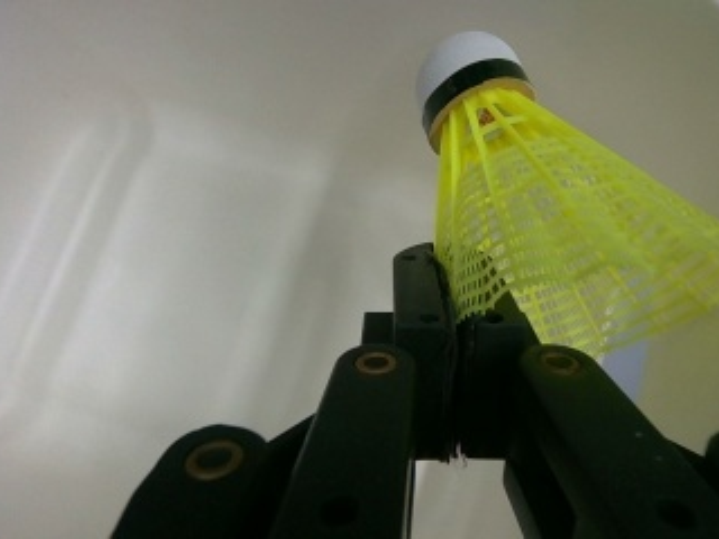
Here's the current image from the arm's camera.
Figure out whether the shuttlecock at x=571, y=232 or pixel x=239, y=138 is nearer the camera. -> The shuttlecock at x=571, y=232
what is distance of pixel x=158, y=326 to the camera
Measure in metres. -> Roughly 0.235m
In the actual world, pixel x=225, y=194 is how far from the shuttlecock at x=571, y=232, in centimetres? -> Roughly 19.4cm
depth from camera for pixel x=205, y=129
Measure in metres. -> Roughly 0.252m
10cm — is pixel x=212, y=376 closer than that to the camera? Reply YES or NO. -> NO
